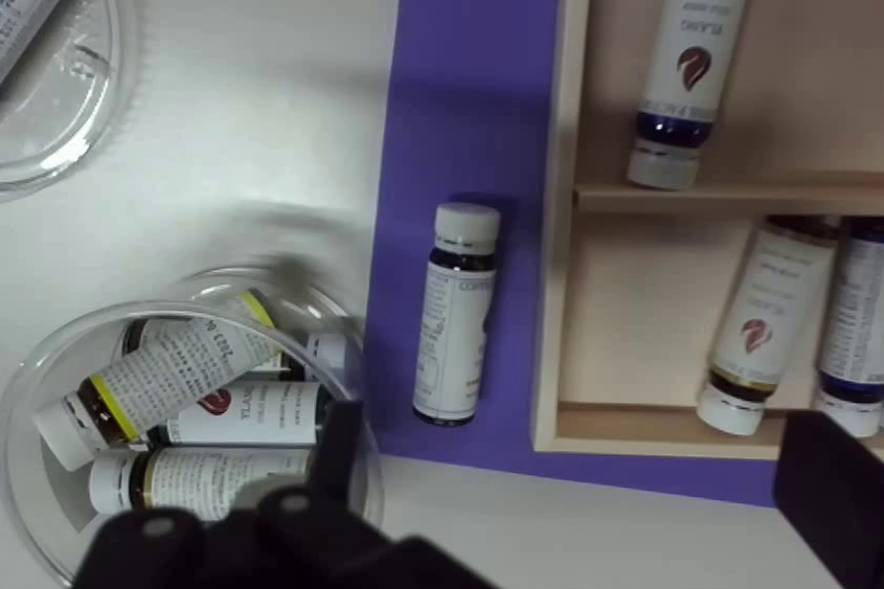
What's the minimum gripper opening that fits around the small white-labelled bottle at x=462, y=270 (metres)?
Looks like 0.021 m.
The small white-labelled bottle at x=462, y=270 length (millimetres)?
79 mm.
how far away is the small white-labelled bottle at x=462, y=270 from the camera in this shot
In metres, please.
Somewhere near 0.257 m.
